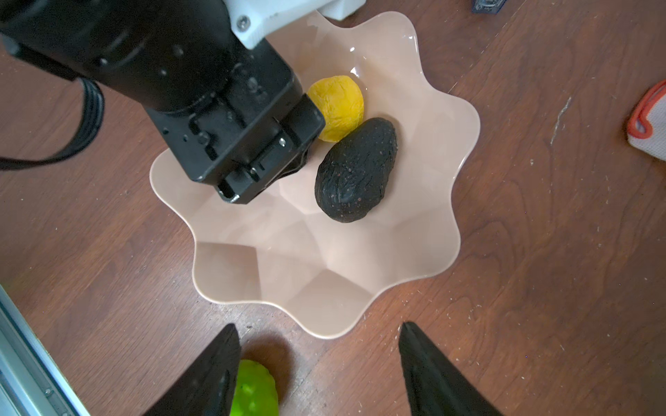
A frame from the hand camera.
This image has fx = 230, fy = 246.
my fingertips and the bumpy green ball at [255, 395], less than 8.7 centimeters apart? Answer: No.
How far apart are the fingertips and the avocado at [355, 169]? A rough figure will do. Answer in a sentence. Answer: I estimate 12 centimeters.
From the fingertips, how would one move along the gripper's axes to arrive at the small fruit at [336, 96]? A rough figure will do. Tell me briefly. Answer: Should be 2 centimeters right, 7 centimeters up and 15 centimeters forward.
If we only count the gripper's forward direction, how far is the fruit bowl at [276, 254] from the fingertips? A rough figure will do. Tell me briefly. Answer: Estimated 11 centimeters.
Lateral offset, tool tip to the fruit bowl at [276, 254]? A rough figure will do. Tell me briefly. Answer: Just about 4 centimeters left.
